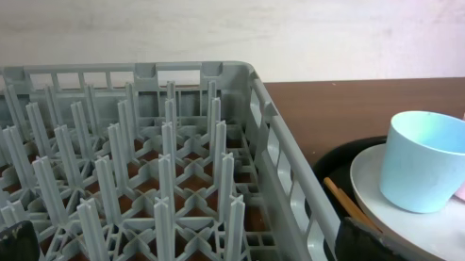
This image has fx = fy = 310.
**Question:** From the camera's perspective, should a hand pushing the blue cup at column 428, row 177 sideways away from the gripper start on its left or right side?
**Answer:** left

**Question:** Is the blue cup at column 428, row 177 most distant from the right or left edge of the photo?
**Answer:** left

